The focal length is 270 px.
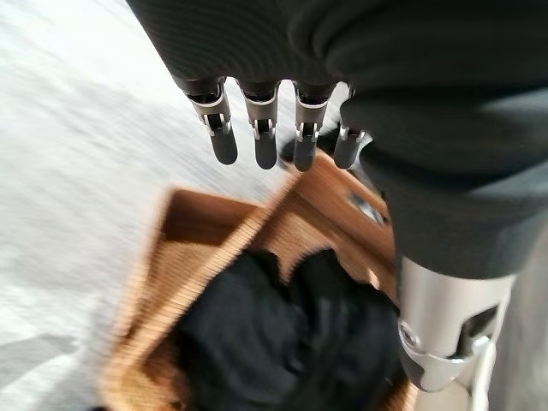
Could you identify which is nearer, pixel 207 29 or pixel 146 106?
pixel 207 29

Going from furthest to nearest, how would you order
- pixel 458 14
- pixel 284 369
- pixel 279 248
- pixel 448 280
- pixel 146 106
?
pixel 146 106, pixel 279 248, pixel 284 369, pixel 448 280, pixel 458 14

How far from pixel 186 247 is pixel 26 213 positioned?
0.959ft

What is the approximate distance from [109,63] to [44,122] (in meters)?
0.23

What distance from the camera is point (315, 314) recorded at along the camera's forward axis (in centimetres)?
35.8

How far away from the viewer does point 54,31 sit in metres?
0.65

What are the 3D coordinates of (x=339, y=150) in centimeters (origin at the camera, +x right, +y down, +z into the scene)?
(3.3, -3.9, 15.3)

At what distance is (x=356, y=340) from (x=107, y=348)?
40.2 cm

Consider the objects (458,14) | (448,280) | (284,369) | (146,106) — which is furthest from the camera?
(146,106)

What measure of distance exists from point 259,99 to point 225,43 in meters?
0.06

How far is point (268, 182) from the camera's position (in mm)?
693

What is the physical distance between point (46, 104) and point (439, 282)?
2.568ft

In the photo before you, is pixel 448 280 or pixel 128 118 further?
pixel 128 118

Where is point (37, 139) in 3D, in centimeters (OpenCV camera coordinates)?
(-49.2, -15.7, 53.3)

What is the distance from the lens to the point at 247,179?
0.67m

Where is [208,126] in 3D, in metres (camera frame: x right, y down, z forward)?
(-0.040, -0.050, 0.145)

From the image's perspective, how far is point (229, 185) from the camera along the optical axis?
647mm

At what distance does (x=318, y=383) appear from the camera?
12.75 inches

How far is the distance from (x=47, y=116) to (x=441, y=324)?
763 mm

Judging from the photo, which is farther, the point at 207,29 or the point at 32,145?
the point at 32,145

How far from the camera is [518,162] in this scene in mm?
49

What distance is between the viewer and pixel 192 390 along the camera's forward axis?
1.045 ft

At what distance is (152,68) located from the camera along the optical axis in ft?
2.33
